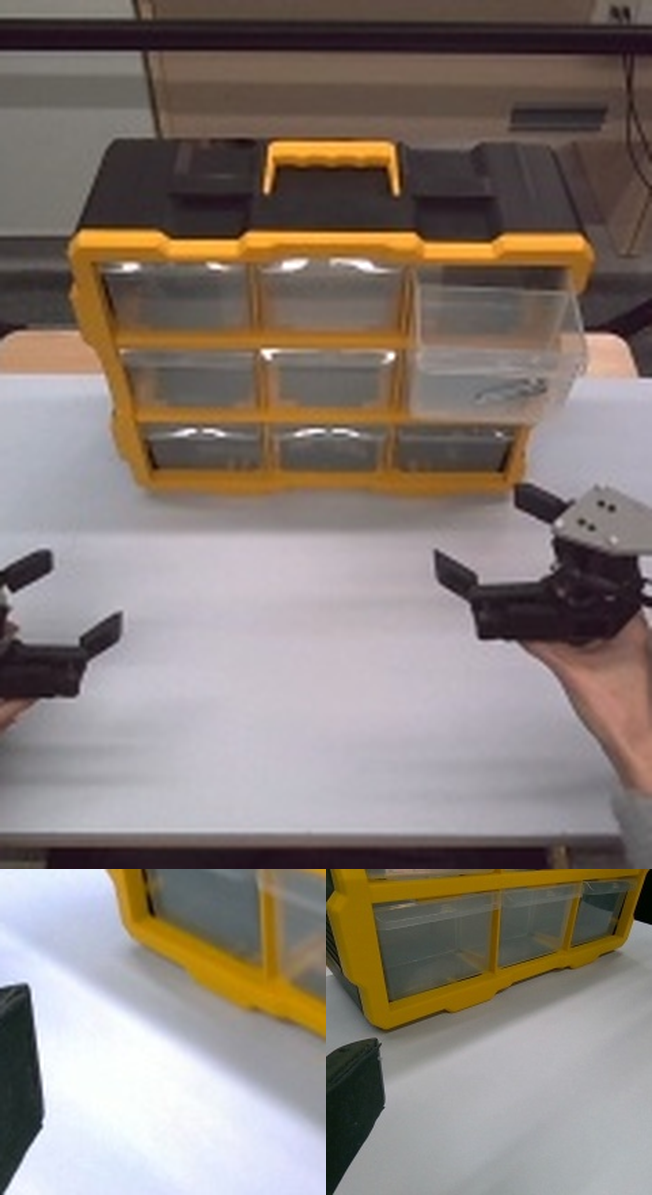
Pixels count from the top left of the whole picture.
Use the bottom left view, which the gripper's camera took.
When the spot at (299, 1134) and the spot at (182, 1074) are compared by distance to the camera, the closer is the spot at (299, 1134).
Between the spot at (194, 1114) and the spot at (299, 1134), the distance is 2.2 inches.
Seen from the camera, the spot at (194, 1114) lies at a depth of 12.9 inches.
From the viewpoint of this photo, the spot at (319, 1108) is 12.4 inches away.
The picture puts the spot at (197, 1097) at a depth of 13.2 inches.
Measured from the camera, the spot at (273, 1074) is 13.3 inches away.
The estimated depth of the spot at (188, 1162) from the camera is 12.0 inches.
